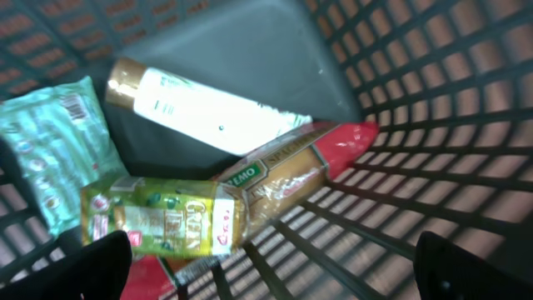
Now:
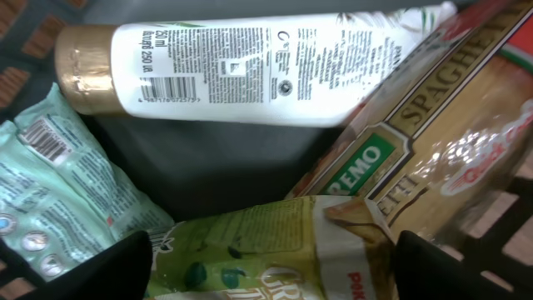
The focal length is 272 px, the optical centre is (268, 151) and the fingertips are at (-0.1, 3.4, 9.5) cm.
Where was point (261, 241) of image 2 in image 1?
[191, 191]
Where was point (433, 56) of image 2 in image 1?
[290, 138]
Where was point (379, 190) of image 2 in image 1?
[249, 188]
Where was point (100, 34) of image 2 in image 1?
[139, 69]
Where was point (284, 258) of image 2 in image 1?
[200, 199]
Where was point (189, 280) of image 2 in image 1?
[150, 199]
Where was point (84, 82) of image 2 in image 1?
[121, 88]
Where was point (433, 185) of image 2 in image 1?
[271, 192]
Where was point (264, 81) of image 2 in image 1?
[213, 121]
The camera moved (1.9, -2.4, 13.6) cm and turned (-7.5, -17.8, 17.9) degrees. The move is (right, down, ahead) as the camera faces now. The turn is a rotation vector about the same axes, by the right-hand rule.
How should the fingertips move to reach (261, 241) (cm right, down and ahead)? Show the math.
Same point in image 1: (191, 191)
Lens distortion: small
With the camera's turn undone = (191, 191) rotated by (7.5, 17.8, -17.9) degrees = (286, 163)
Disparity in y = 163 − 241 = -78 px
Pixels from centre = 163 − 151 = 12 px
Depth = (focal length × move down − pixels from centre × move ahead) ÷ disparity = (272 × (-2.4) − 12 × 13.6) ÷ (-78) = (-652.8 − 163.2) ÷ (-78) = -816 ÷ (-78) = 10.5 cm
Right of the camera = (x − centre x) × depth ÷ focal length = (261 − 268) × 10.5 ÷ 272 = -0.3 cm
Down from the camera = (y − centre y) × depth ÷ focal length = (241 − 151) × 10.5 ÷ 272 = 3.5 cm
Offset = (right, down, depth) − fingertips = (-0.3, 3.5, 10.5) − (-0.1, 3.4, 9.5) = (-0.2, 0.1, 1.0) cm
Between the fingers? maybe
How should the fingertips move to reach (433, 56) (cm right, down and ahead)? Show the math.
Same point in image 1: (290, 138)
Lens distortion: small
With the camera's turn undone = (290, 138) rotated by (7.5, 17.8, -17.9) degrees = (368, 79)
Disparity in x = 368 − 433 = -65 px
Pixels from centre = 368 − 268 = 100 px
Depth = (focal length × move right − pixels from centre × move ahead) ÷ disparity = (272 × 1.9 − 100 × 13.6) ÷ (-65) = (516.8 − 1360) ÷ (-65) = -843.2 ÷ (-65) = 13.0 cm
Right of the camera = (x − centre x) × depth ÷ focal length = (433 − 268) × 13.0 ÷ 272 = 7.9 cm
Down from the camera = (y − centre y) × depth ÷ focal length = (56 − 151) × 13.0 ÷ 272 = -4.5 cm
Offset = (right, down, depth) − fingertips = (7.9, -4.5, 13.0) − (-0.1, 3.4, 9.5) = (8.0, -7.9, 3.5) cm
Between the fingers? no
